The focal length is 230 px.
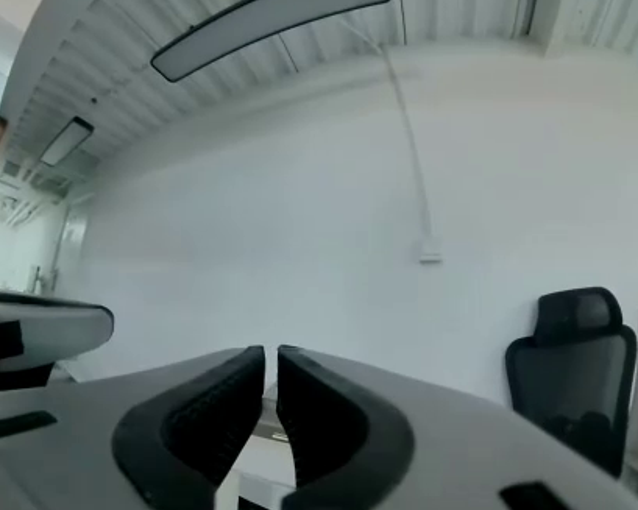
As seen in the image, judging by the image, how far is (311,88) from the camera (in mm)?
984

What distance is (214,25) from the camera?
0.519 m

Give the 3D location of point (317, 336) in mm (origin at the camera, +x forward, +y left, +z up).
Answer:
(785, 1, -273)

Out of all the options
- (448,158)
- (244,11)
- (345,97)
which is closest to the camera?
(244,11)

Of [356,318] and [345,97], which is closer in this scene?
[356,318]

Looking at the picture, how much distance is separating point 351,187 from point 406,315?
0.477 meters

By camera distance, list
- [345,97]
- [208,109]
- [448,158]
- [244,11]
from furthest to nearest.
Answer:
[208,109] > [345,97] > [448,158] > [244,11]

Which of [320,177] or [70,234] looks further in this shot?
[70,234]

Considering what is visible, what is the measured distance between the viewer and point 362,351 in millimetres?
747

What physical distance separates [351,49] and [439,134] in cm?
62.7

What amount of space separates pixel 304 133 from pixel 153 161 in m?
0.993

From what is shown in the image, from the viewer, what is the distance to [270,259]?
86.5 cm

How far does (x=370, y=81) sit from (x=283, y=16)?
0.514 metres

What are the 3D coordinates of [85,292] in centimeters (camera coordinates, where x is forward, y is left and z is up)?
(107.6, 150.1, -30.4)

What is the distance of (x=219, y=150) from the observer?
40.42 inches

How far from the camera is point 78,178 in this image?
135.0 centimetres

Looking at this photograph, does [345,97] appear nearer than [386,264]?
No

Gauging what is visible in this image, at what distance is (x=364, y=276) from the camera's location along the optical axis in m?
0.792

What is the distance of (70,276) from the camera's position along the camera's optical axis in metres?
1.148

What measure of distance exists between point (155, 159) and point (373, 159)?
4.178ft

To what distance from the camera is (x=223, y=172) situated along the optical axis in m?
0.991

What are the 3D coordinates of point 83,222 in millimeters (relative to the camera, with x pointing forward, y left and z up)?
(1229, 1782, 201)

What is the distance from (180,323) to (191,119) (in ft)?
3.892
